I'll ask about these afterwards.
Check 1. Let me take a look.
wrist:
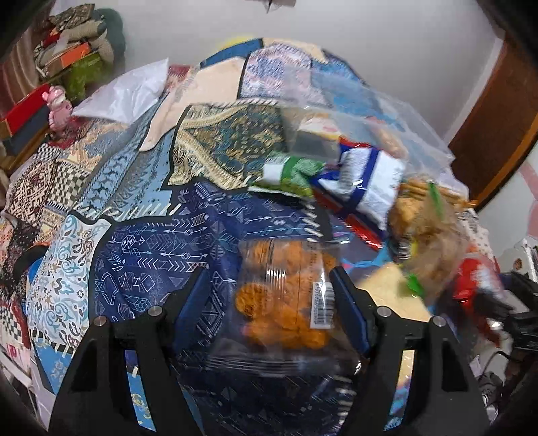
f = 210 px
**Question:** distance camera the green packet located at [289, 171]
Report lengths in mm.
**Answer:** 170 millimetres

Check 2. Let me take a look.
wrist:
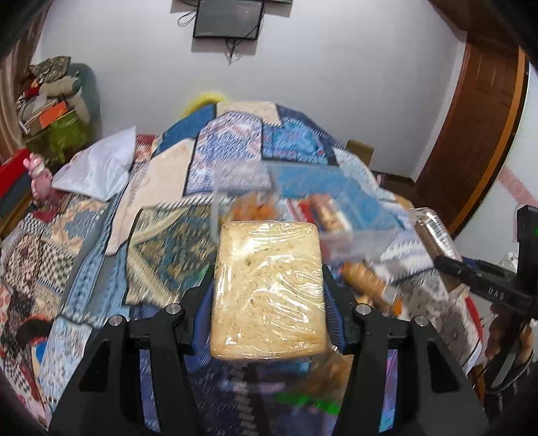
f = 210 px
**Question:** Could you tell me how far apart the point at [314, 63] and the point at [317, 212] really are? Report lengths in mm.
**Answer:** 1283 millimetres

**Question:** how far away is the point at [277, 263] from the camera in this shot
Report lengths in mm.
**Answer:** 97 millimetres

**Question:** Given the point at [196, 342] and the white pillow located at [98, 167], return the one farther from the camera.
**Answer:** the white pillow located at [98, 167]

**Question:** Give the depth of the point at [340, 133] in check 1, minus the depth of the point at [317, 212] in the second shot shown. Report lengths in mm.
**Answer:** -140 millimetres

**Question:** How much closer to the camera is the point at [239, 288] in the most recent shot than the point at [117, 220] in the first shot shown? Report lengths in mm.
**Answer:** 75 millimetres

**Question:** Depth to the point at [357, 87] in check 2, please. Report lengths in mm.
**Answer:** 1211 millimetres

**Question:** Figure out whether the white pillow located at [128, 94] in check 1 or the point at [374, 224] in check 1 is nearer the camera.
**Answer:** the point at [374, 224] in check 1

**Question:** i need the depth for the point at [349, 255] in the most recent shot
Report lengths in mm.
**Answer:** 278 millimetres

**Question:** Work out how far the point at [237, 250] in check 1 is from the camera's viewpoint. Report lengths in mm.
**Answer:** 149 millimetres

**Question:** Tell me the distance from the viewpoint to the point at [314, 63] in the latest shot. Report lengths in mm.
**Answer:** 1079 millimetres

